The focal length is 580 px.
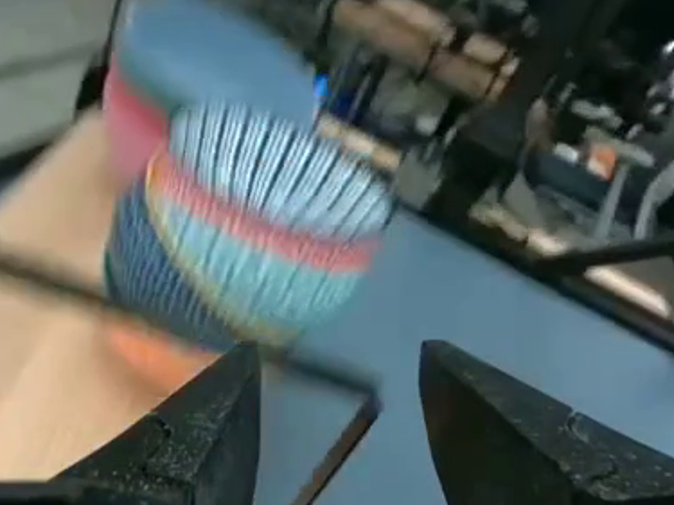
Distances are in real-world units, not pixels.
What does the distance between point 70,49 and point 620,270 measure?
95.83 inches

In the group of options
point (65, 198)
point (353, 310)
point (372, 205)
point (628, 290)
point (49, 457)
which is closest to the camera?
point (49, 457)

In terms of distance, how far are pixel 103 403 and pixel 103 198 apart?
189mm

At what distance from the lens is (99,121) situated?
499mm

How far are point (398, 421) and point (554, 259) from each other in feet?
1.534

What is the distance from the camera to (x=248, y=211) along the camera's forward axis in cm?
25.0

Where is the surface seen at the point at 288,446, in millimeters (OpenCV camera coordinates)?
(-31, 124, 368)

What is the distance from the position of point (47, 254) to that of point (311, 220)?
7.44 inches

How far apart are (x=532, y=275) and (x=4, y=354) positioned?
2.279 feet

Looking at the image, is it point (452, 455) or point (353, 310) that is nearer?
point (452, 455)

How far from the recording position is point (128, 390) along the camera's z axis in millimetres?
292

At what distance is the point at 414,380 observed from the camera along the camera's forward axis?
0.493m

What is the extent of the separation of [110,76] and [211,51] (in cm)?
7.1

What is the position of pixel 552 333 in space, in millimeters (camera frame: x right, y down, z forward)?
(253, 96, 705)

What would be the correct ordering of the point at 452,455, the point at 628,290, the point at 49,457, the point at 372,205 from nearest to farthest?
the point at 452,455 → the point at 49,457 → the point at 372,205 → the point at 628,290

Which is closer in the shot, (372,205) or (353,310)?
(372,205)

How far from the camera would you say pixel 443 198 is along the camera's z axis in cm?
76.8

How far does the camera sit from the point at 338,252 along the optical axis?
26.5 centimetres

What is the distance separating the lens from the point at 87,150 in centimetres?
45.9

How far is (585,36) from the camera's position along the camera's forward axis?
2.140 feet

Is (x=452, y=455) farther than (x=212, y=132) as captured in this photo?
No

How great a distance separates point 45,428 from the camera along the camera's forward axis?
25.4 centimetres

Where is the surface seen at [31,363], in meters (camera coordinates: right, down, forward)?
(-0.153, 0.056, 0.278)
